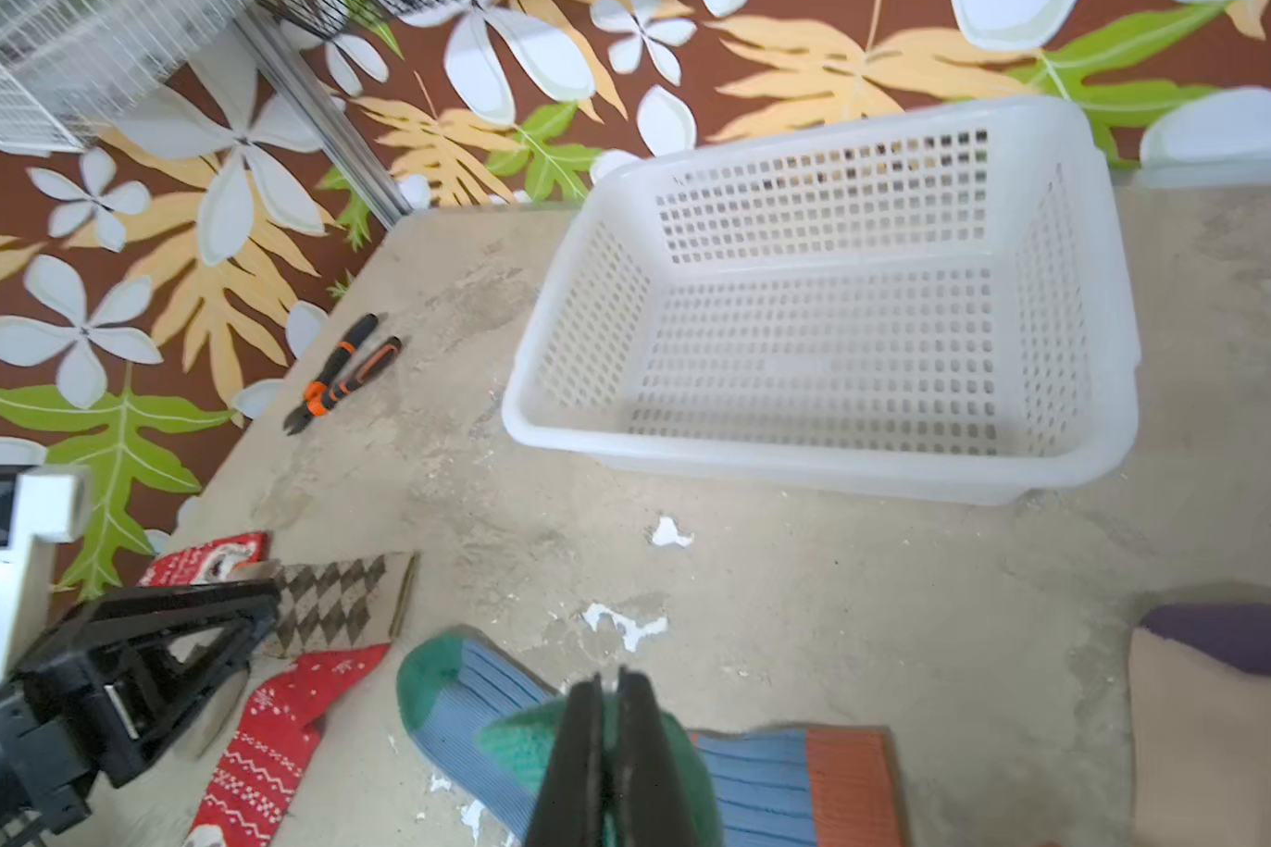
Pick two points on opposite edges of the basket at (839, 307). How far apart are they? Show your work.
Real size ≈ 35.6 cm
Edge pixels: (511, 380), (1128, 279)
Size in the image = √((1128 − 511)² + (380 − 279)²) = 625 px
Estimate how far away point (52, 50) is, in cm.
49.0
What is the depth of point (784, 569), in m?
0.40
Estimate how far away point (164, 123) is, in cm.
69.5
